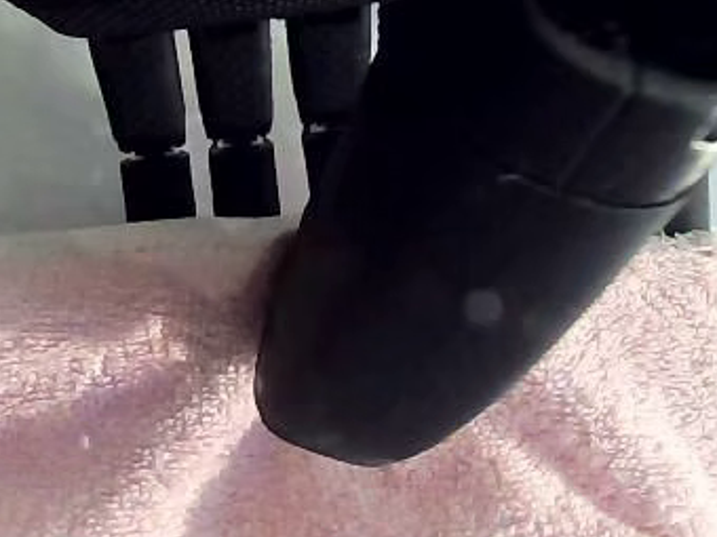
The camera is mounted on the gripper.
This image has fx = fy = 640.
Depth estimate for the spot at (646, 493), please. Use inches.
4.8in
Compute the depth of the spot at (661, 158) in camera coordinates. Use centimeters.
4.9cm
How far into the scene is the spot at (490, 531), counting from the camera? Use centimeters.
11.8cm
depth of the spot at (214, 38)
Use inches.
4.6in
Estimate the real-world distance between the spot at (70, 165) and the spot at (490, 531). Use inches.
5.9in
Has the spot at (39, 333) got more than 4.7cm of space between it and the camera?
yes
